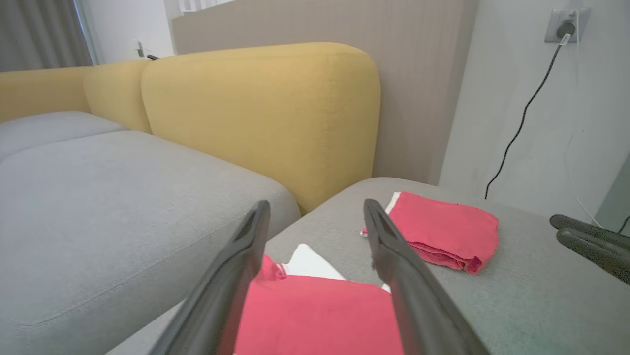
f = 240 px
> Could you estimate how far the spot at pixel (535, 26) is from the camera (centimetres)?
59.7
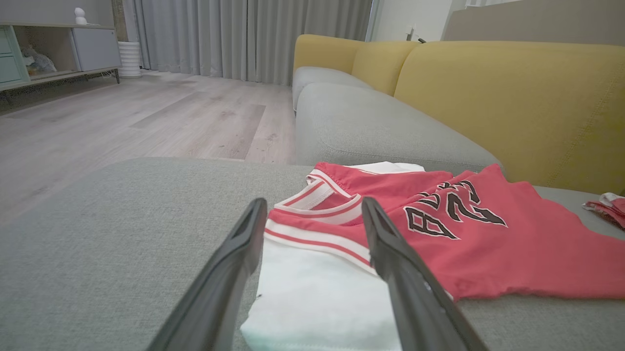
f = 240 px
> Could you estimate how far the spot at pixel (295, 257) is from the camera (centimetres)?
20.1
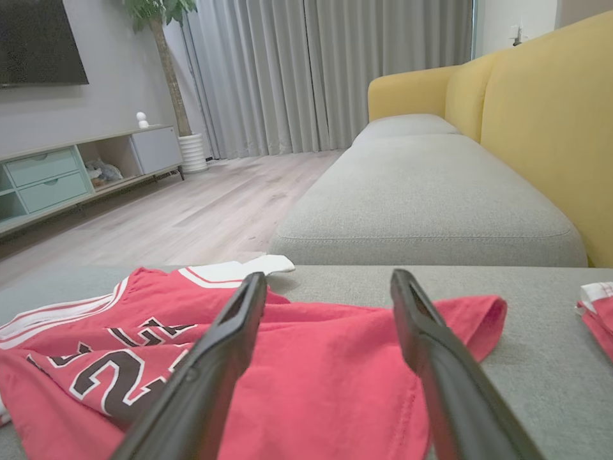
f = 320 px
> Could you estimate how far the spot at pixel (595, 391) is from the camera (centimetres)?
16.9
